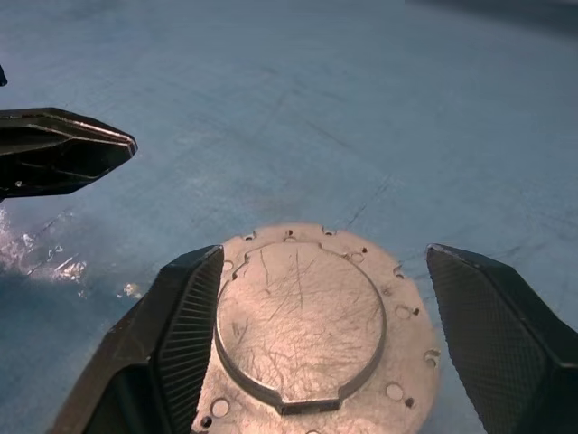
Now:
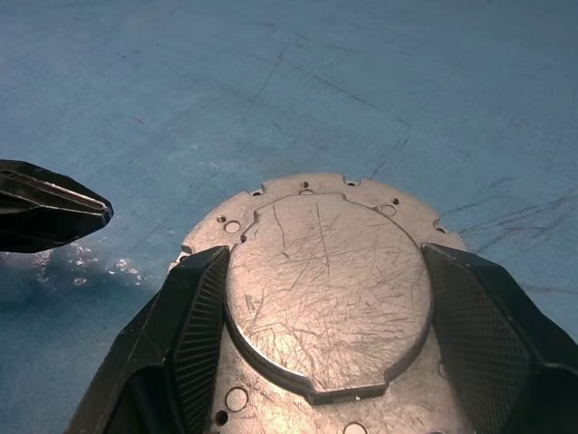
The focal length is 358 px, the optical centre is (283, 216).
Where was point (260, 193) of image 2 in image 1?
[252, 237]
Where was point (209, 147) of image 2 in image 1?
[211, 185]
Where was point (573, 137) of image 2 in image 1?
[532, 192]
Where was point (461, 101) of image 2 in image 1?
[437, 153]
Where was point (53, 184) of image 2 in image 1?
moved
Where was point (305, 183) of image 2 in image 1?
[290, 231]
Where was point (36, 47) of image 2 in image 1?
[57, 80]
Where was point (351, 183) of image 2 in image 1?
[329, 233]
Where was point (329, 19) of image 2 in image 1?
[325, 68]
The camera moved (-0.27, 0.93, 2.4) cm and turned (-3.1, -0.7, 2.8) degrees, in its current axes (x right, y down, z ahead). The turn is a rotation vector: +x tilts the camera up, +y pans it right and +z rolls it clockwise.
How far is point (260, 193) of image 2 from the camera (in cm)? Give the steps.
In image 1: (252, 237)
Lens distortion: small
Without the rotation = (252, 237) rotated by (3.1, 0.7, -2.8) degrees = (257, 219)
Shift in y = 219 - 193 = 26 px
Pixels from centre = 219 - 216 = 3 px
Depth = (focal length × move down - pixels from centre × move ahead) / shift = (358 × 0.93 - 3 × 2.4) / 26 = (332.94 - 7.2) / 26 = 325.74 / 26 = 12.5 cm
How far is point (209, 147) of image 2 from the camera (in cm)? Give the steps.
In image 1: (211, 185)
Lens distortion: small
Without the rotation = (211, 185) rotated by (3.1, 0.7, -2.8) degrees = (213, 169)
Shift in y = 169 - 147 = 22 px
Pixels from centre = 169 - 216 = -47 px
Depth = (focal length × move down - pixels from centre × move ahead) / shift = (358 × 0.93 - (-47) × 2.4) / 22 = (332.94 - (-112.8)) / 22 = 445.74 / 22 = 20.3 cm
